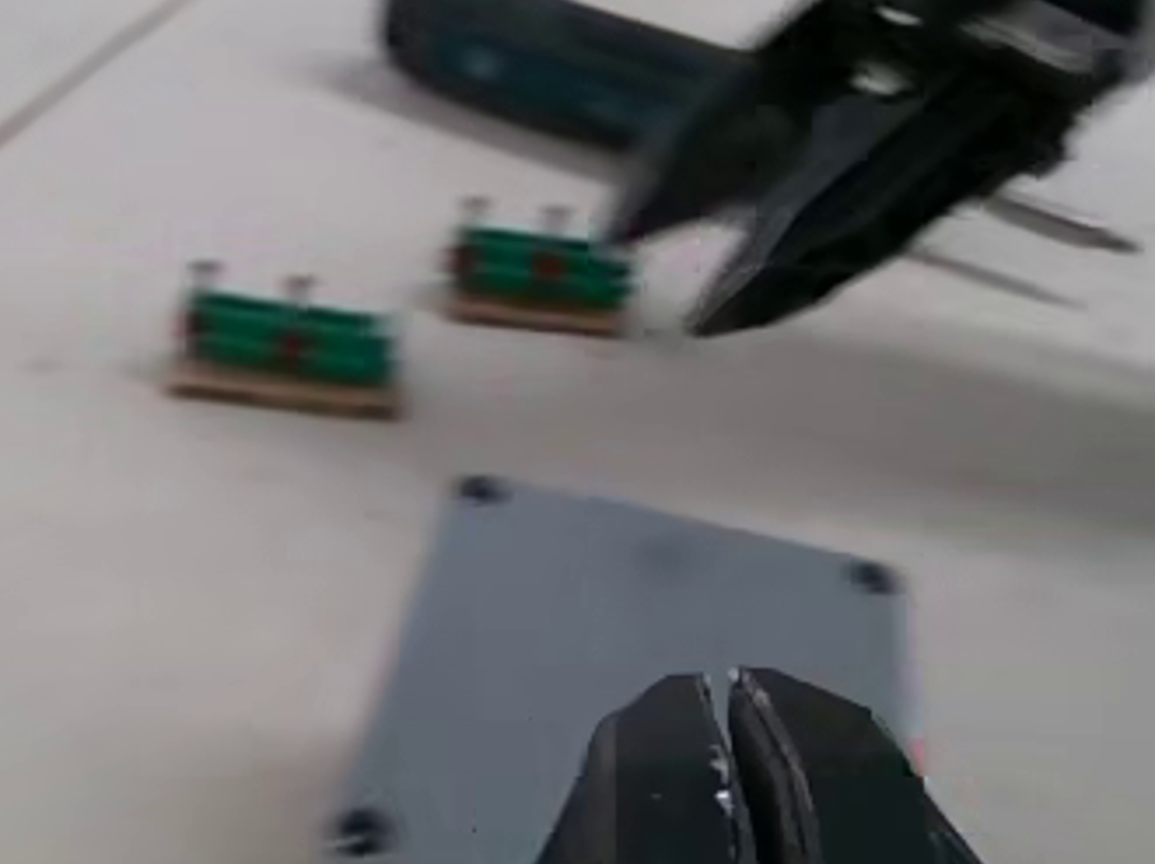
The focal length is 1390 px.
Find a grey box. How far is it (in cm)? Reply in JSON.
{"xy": [561, 599], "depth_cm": 19.6}
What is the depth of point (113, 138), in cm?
38.0
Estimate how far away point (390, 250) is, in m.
0.362
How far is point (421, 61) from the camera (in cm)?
42.1
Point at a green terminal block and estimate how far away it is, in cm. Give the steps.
Location: (250, 348)
Edge pixels: (180, 327), (392, 355)
Span in the image = sqrt((392 - 180)^2 + (355 - 327)^2) = 214 px
Physical span: about 4.6 cm
Distance = focal length * physical span / span in the image = 1390 * 4.6 / 214 = 29.9 cm
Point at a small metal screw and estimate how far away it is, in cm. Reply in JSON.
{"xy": [365, 834], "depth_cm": 16.2}
